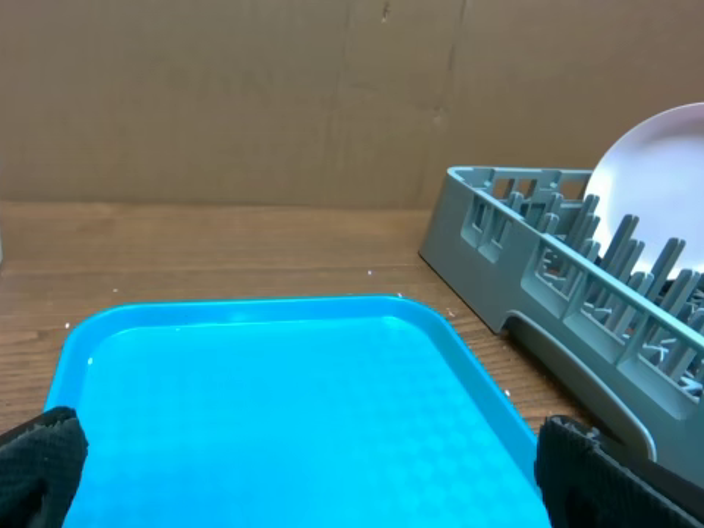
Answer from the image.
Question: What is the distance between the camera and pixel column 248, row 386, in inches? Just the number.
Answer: 13.0

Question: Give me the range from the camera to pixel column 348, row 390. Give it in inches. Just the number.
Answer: 13.6

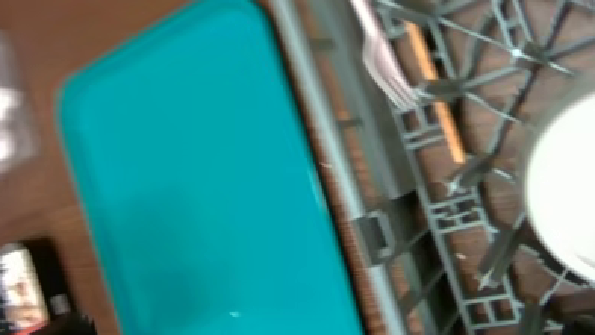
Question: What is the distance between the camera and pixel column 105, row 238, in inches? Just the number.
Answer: 22.3

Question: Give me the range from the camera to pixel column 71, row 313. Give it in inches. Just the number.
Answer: 24.3

